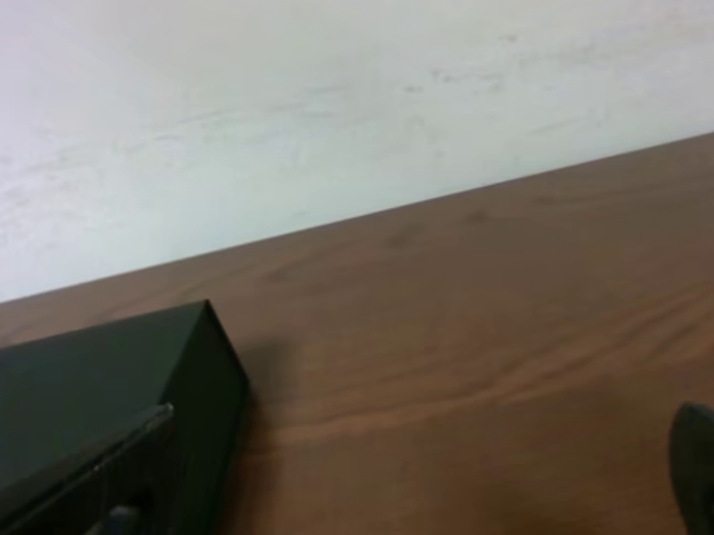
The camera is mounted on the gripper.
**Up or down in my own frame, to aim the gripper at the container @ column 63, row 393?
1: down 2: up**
1: down

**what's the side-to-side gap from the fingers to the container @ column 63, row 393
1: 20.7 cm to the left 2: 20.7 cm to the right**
1: 20.7 cm to the left

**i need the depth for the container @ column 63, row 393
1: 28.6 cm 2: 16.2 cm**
1: 28.6 cm

